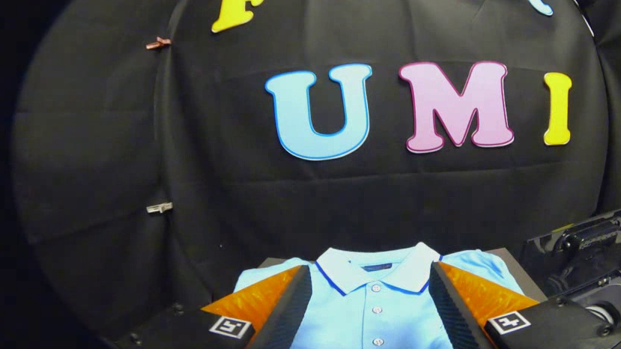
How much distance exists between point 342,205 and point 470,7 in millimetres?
922

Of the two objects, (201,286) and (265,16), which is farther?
(201,286)

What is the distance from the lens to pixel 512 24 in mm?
448

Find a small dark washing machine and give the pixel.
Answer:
[608,305]

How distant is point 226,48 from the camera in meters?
0.747

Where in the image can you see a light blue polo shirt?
(374, 341)

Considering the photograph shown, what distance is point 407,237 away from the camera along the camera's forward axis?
73.7 cm

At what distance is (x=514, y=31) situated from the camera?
0.456 m

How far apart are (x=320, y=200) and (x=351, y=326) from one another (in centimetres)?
60.8

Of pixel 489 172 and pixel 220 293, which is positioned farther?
pixel 220 293

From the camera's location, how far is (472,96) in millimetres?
583

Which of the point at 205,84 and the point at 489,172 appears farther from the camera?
the point at 205,84

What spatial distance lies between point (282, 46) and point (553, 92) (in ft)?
3.250

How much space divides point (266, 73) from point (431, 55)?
0.539m

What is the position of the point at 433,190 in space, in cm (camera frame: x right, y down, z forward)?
(37.9, 6.3, 68.4)

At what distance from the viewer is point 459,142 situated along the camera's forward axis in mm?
629

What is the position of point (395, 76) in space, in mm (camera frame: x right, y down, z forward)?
(244, -339, 637)

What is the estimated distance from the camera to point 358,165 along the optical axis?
2.398 ft

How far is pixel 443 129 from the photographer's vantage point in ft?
2.090
